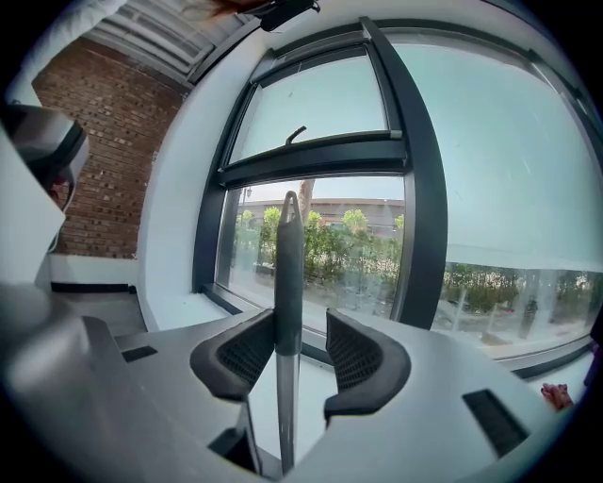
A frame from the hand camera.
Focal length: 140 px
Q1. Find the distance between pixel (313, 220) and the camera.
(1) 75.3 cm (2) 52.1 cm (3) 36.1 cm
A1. 2

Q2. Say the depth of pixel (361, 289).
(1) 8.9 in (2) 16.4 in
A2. 2

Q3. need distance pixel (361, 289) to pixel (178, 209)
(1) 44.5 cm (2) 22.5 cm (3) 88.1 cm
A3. 3

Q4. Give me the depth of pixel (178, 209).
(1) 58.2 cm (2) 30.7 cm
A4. 1

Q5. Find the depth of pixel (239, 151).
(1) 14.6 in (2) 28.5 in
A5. 2

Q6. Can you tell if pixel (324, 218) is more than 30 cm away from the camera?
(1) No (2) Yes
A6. 2

